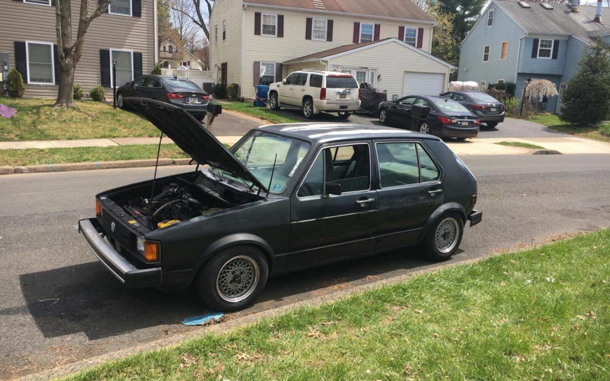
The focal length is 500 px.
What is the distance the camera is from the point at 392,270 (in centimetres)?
572

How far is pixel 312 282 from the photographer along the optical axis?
17.3 feet

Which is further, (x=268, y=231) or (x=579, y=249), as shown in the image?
(x=579, y=249)

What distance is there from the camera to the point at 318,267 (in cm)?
550

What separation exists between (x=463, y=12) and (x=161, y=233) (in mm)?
54160

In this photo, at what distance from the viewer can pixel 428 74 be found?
101ft

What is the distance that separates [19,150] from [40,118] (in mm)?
4149

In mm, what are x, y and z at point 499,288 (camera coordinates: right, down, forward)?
(1791, 907, 4637)

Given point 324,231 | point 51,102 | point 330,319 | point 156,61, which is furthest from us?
point 156,61

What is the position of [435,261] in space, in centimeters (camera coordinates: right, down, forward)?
(155, 85, 599)

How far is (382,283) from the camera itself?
4781 millimetres

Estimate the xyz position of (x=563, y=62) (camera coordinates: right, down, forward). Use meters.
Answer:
(19.64, -9.72, 38.09)

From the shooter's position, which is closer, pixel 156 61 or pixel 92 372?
pixel 92 372

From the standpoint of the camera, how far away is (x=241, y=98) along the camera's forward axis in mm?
30391

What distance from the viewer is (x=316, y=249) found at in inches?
193

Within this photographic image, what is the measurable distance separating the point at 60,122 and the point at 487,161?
1292 centimetres

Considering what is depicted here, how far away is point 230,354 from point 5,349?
172 cm

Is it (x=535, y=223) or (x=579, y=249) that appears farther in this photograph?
(x=535, y=223)

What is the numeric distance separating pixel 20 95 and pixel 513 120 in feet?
79.8

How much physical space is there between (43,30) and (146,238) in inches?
864

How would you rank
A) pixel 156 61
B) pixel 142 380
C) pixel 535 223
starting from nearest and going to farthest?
pixel 142 380 → pixel 535 223 → pixel 156 61

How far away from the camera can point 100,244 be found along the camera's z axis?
441cm

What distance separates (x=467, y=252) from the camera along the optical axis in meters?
6.50
